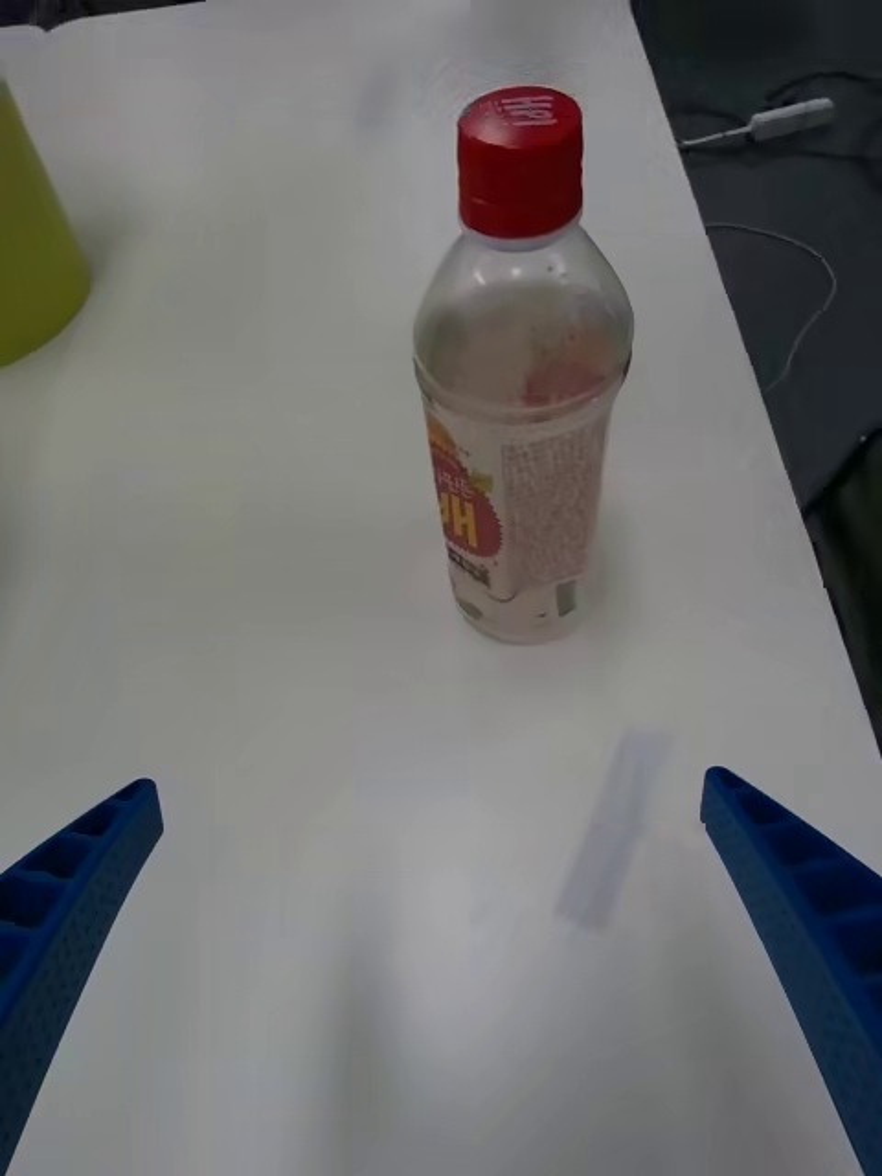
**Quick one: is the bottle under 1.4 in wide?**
No.

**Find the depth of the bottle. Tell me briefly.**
The bottle has a depth from the camera of 8.0 in.

